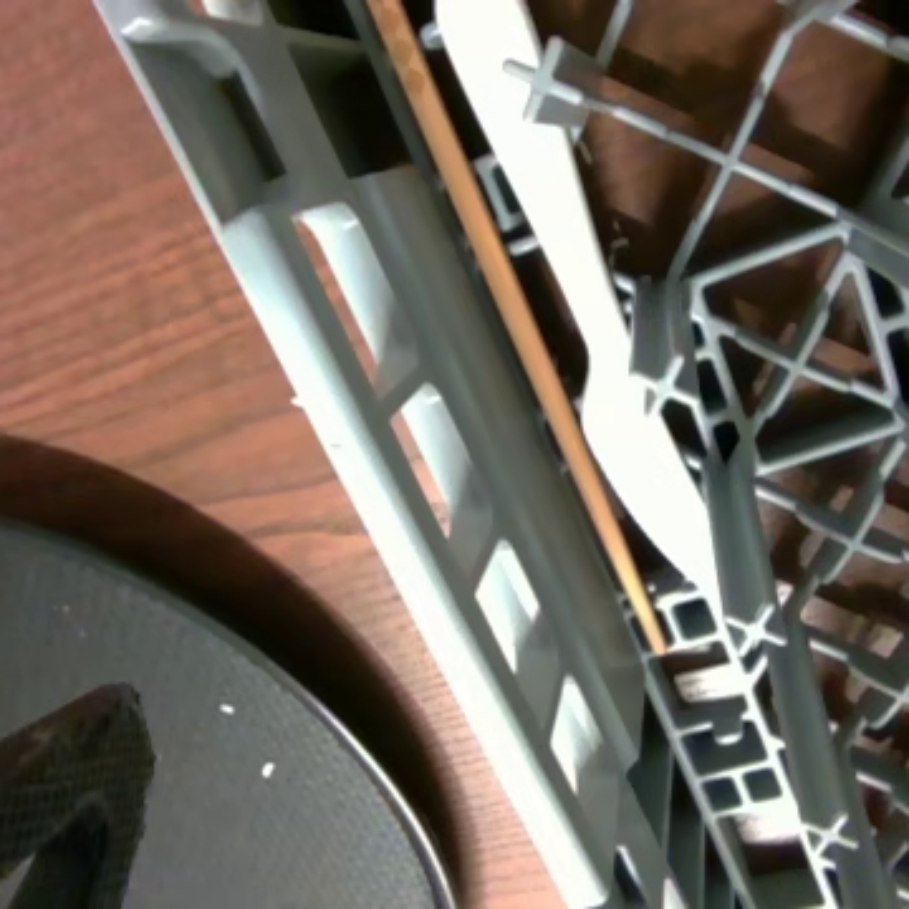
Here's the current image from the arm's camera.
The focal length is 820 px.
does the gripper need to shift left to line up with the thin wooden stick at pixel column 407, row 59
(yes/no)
Yes.
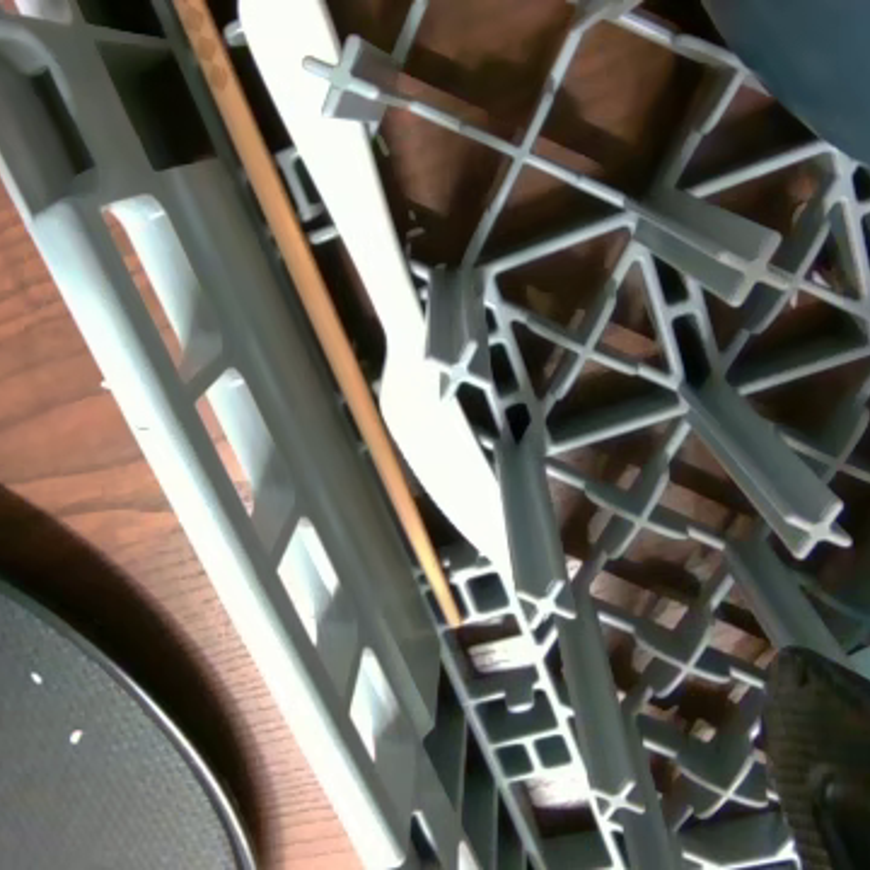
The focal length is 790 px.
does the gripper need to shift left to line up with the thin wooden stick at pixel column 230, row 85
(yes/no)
Yes.
